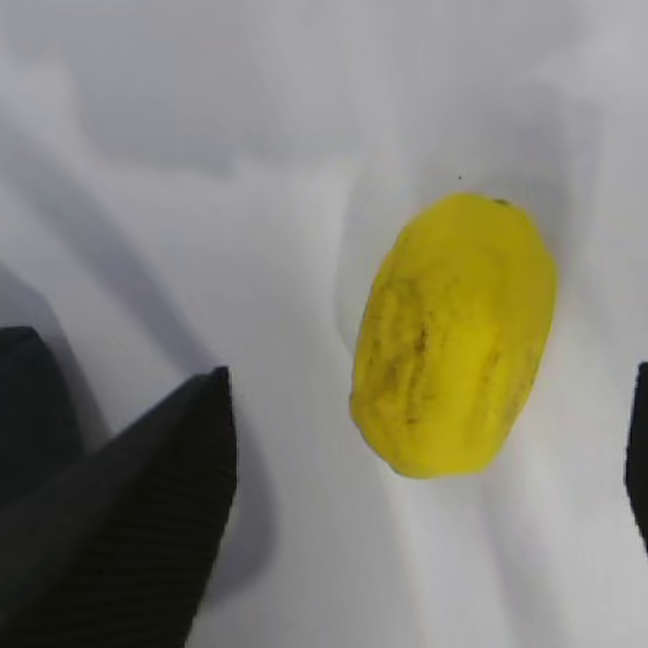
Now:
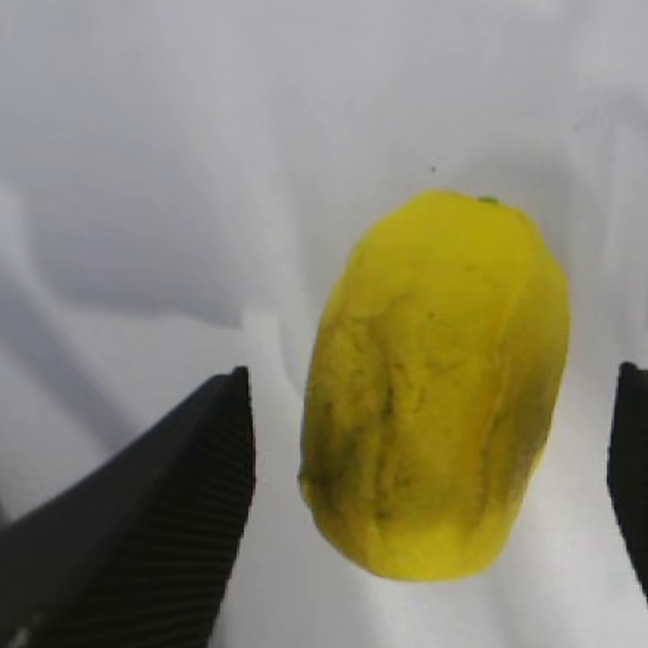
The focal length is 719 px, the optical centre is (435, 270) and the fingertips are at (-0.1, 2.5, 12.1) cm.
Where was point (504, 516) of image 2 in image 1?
[499, 431]
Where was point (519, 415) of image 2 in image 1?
[514, 354]
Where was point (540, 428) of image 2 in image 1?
[528, 370]
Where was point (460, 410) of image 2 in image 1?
[471, 347]
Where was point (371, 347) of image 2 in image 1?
[410, 300]
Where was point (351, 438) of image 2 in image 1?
[392, 365]
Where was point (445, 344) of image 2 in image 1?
[464, 300]
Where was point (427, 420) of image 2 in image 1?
[447, 353]
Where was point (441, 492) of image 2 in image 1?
[454, 406]
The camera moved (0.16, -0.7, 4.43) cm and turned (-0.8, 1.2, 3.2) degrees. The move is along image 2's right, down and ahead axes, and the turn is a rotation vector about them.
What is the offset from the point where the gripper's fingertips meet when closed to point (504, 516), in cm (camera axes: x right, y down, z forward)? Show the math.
In image 1: (499, 431)
Lens distortion: small
Corrected for the turn = (499, 431) rotated by (0.8, -1.2, -3.2) degrees = (492, 417)
Disparity in y = 417 - 516 = -99 px
Pixels from centre = 417 - 270 = 147 px
Depth = (focal length · move down - pixels from centre · move ahead) / disparity = (719 · (-0.7) - 147 · 4.43) / (-99) = (-503.3 - 651.21) / (-99) = -1154.51 / (-99) = 11.7 cm
Right of the camera = (x - centre x) · depth / focal length = (504 - 435) · 11.7 / 719 = 1.1 cm
Down from the camera = (y - centre y) · depth / focal length = (516 - 270) · 11.7 / 719 = 4.0 cm
From the fingertips = (right, down, depth) - fingertips = (1.1, 4.0, 11.7) - (-0.1, 2.5, 12.1) = (1.2, 1.5, -0.4) cm
Would closing now pinch that exact spot? maybe
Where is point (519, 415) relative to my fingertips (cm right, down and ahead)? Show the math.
In image 1: (514, 354)
Lens distortion: small
Corrected for the turn = (514, 354) rotated by (0.8, -1.2, -3.2) degrees = (503, 340)
Disparity in y = 340 - 415 = -75 px
Pixels from centre = 340 - 270 = 70 px
Depth = (focal length · move down - pixels from centre · move ahead) / disparity = (719 · (-0.7) - 70 · 4.43) / (-75) = (-503.3 - 310.1) / (-75) = -813.4 / (-75) = 10.8 cm
Right of the camera = (x - centre x) · depth / focal length = (519 - 435) · 10.8 / 719 = 1.3 cm
Down from the camera = (y - centre y) · depth / focal length = (415 - 270) · 10.8 / 719 = 2.2 cm
From the fingertips = (right, down, depth) - fingertips = (1.3, 2.2, 10.8) - (-0.1, 2.5, 12.1) = (1.4, -0.3, -1.3) cm
Would closing now pinch that exact spot? yes
